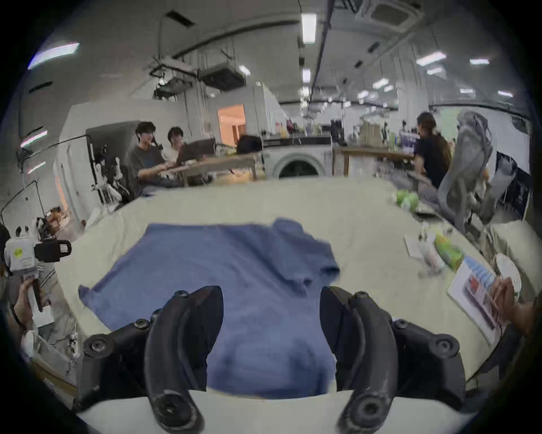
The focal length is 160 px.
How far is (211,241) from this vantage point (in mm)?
429

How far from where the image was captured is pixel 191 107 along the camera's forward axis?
15.514 ft

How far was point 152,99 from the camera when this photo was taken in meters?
3.451

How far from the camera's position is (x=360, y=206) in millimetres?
573

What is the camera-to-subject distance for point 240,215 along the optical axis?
0.609m

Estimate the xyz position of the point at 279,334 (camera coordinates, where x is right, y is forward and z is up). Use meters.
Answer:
(0.014, 0.204, -0.180)

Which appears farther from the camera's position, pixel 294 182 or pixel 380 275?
pixel 294 182

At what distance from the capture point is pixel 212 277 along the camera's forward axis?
0.321 metres

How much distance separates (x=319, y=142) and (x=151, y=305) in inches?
55.28

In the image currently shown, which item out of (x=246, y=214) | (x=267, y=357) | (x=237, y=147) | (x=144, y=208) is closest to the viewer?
(x=267, y=357)

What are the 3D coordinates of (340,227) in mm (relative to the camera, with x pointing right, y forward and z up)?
(210, 457, -32)

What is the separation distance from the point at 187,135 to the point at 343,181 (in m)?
6.338

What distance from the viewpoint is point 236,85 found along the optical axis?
15.238 feet

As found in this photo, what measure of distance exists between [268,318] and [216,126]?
22.522 feet

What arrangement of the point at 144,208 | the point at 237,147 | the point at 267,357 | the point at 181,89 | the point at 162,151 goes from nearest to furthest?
the point at 267,357 < the point at 144,208 < the point at 237,147 < the point at 162,151 < the point at 181,89

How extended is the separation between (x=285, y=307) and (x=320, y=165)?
1.254 m

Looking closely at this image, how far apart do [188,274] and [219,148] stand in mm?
1371

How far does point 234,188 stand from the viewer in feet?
3.214

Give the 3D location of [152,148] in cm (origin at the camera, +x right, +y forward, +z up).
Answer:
(-141.2, 145.2, 81.7)

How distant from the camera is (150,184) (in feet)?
4.516

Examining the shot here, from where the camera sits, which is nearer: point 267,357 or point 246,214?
point 267,357

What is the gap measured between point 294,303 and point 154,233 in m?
0.534

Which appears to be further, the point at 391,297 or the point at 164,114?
the point at 164,114
